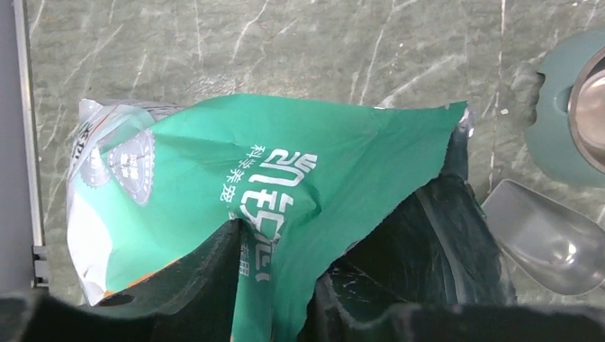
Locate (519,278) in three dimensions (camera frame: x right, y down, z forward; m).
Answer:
(0.238, 0.119, 0.431)

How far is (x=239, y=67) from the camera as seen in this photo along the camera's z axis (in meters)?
0.415

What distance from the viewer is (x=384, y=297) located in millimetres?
79

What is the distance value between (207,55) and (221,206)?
1.023 ft

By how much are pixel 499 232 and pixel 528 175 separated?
0.067 m

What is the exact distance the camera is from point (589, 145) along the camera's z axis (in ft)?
1.291

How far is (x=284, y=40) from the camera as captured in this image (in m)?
0.411

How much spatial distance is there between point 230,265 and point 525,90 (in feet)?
1.327

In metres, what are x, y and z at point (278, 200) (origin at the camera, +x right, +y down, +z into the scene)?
(-0.008, 0.010, 0.133)

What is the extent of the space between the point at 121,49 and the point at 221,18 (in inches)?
4.50

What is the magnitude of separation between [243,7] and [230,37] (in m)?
0.033

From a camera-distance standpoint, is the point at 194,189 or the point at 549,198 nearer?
the point at 194,189

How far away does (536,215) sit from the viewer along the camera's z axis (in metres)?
0.423

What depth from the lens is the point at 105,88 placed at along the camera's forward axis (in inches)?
16.52

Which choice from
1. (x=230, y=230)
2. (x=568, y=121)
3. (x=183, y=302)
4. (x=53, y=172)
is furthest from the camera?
(x=53, y=172)

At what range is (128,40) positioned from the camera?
414 mm

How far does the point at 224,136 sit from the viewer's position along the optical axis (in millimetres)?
160

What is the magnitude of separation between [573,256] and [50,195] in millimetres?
587

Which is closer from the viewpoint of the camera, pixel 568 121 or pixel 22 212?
pixel 568 121

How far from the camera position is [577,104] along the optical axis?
39.0 cm

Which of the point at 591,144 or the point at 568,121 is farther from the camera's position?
the point at 591,144

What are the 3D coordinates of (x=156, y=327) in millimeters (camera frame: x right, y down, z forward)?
(-20, 21, 52)

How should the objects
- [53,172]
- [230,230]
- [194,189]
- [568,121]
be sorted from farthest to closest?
[53,172]
[568,121]
[194,189]
[230,230]
